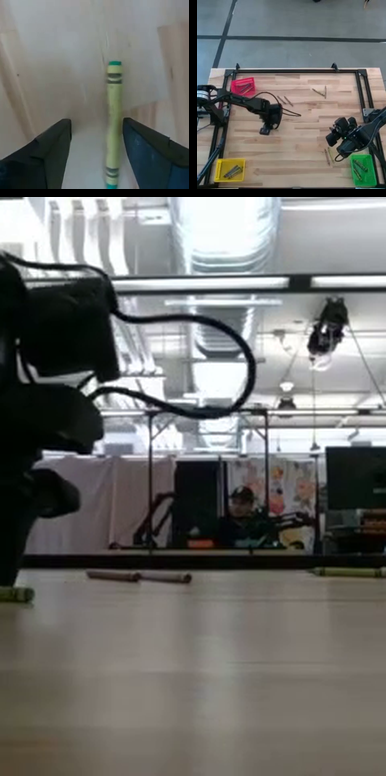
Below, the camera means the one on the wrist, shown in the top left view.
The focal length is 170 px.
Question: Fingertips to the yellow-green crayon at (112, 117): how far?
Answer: I estimate 1.2 cm.

